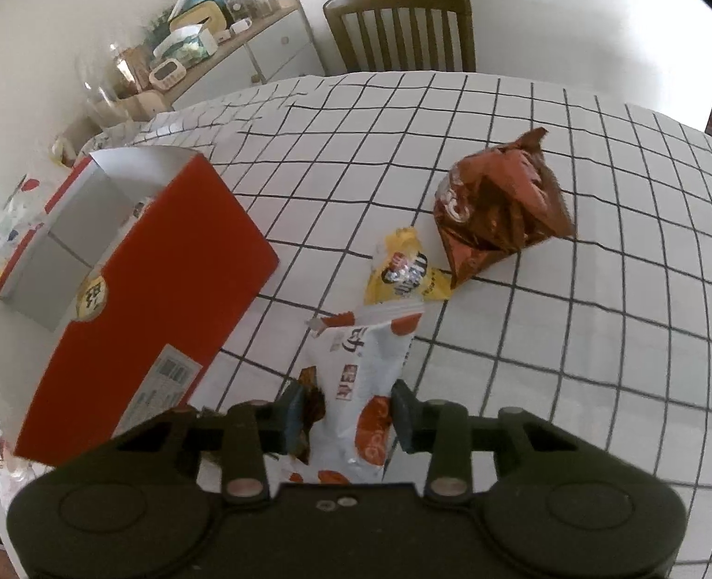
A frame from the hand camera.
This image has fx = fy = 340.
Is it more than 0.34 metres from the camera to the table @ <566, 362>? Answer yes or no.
No.

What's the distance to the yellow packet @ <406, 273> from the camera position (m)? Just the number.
0.182

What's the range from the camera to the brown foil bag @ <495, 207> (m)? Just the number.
0.166

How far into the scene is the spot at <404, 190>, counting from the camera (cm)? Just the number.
25.3

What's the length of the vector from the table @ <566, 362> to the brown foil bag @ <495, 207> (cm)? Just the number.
9.1

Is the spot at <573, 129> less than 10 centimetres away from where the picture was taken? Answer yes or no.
No.

